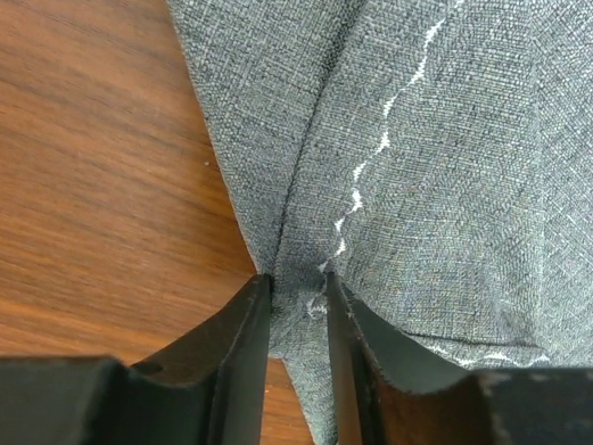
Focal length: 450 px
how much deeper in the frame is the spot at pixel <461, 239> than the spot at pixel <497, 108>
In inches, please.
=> 0.9
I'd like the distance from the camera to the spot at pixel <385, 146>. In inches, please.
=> 5.3
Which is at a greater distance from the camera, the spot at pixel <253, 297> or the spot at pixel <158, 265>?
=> spot at pixel <158, 265>
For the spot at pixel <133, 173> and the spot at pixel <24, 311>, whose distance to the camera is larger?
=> spot at pixel <24, 311>
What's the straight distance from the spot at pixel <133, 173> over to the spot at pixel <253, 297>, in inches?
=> 2.1
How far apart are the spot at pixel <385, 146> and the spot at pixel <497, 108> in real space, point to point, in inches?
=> 1.4
